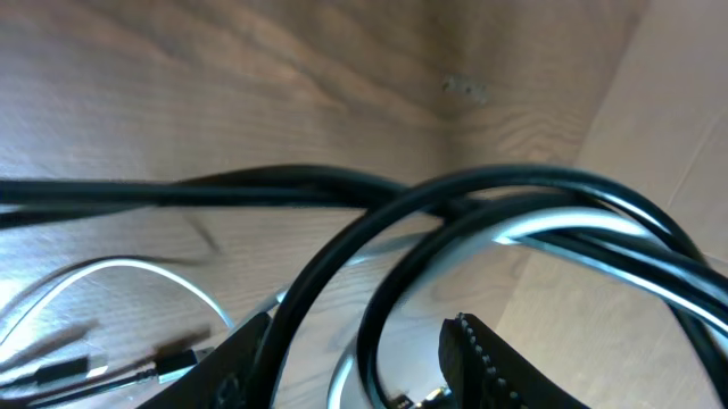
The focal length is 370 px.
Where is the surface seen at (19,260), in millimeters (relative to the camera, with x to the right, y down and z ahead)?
(-139, 22, 147)

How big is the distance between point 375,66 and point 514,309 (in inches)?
28.49

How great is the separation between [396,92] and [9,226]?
8.74 inches

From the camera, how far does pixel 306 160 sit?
0.233m

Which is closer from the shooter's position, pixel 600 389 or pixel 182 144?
pixel 182 144

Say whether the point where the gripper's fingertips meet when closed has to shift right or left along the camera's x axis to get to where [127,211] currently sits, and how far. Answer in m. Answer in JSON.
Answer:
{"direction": "left", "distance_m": 0.108}

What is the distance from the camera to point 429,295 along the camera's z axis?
47.1cm

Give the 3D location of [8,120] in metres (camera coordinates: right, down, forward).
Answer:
(-0.125, -0.030, 0.128)

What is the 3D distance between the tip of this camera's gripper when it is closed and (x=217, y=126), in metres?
0.135

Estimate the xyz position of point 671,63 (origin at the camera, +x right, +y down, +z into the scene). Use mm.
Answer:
(528, -247, 633)

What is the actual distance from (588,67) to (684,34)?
0.750 feet

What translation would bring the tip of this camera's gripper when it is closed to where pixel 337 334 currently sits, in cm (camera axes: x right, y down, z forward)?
(-2.7, 8.8, 25.3)

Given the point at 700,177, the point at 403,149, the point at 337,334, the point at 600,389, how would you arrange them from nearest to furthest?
the point at 403,149
the point at 337,334
the point at 700,177
the point at 600,389

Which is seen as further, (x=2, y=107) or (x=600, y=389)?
(x=600, y=389)

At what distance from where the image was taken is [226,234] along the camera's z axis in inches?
8.38

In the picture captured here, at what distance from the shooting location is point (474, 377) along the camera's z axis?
0.081 meters

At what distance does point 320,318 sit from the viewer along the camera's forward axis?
31.7 centimetres

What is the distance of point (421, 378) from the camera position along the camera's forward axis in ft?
1.946

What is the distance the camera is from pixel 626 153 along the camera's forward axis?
67.7cm

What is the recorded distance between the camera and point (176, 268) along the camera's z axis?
19.9 centimetres

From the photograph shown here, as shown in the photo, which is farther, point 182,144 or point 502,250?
point 502,250

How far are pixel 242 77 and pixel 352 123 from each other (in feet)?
0.278

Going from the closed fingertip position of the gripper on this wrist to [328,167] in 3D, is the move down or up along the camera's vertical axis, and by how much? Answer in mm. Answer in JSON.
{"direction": "up", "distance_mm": 45}

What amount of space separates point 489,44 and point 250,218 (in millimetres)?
259

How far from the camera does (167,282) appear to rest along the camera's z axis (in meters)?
0.198

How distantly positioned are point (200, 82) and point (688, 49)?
0.794m

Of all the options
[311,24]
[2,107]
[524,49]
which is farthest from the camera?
[524,49]
